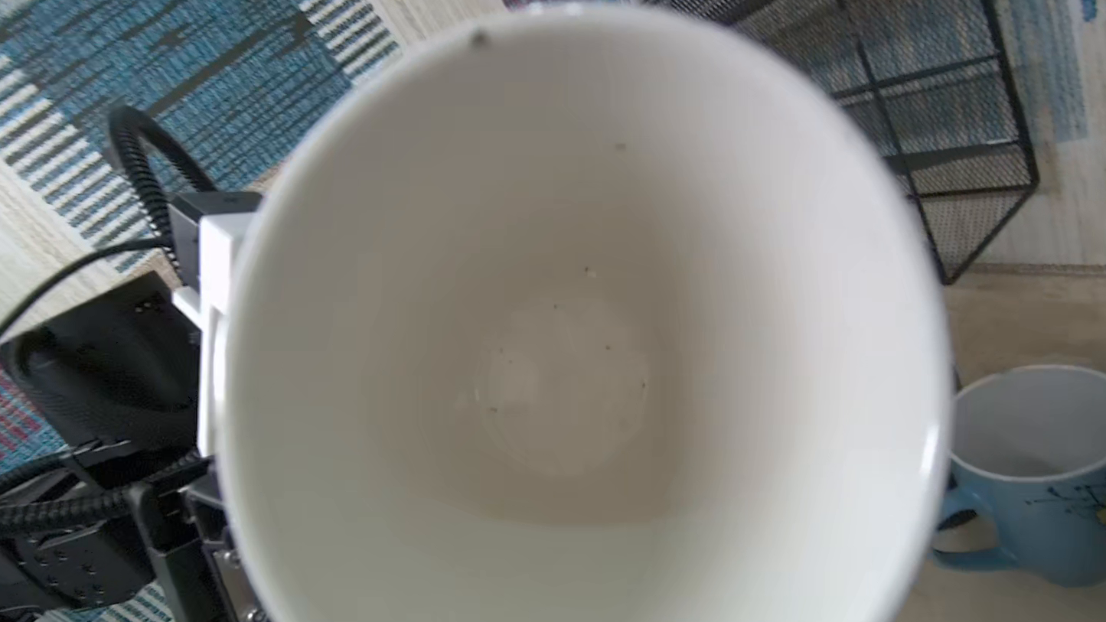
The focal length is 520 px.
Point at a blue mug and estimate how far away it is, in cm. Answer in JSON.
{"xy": [1049, 456], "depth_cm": 31.4}
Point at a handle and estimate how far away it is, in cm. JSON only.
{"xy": [978, 561], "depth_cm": 30.3}
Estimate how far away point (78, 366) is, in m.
0.211
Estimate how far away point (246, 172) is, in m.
0.590
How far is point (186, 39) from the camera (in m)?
0.546
